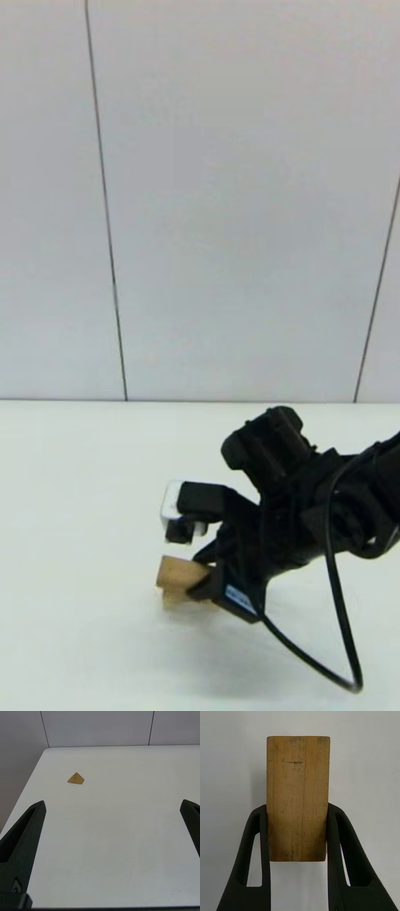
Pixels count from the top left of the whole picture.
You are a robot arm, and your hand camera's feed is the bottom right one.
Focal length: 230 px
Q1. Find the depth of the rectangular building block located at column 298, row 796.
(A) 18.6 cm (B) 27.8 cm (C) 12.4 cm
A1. (C) 12.4 cm

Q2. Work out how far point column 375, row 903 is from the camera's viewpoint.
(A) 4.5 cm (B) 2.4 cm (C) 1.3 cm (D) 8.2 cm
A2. (D) 8.2 cm

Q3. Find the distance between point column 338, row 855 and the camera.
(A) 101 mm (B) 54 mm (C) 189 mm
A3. (A) 101 mm

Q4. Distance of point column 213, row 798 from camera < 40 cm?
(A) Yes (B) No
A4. (A) Yes

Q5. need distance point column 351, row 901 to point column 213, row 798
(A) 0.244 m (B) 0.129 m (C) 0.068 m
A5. (B) 0.129 m

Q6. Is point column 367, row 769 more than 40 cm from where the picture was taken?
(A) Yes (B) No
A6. (B) No

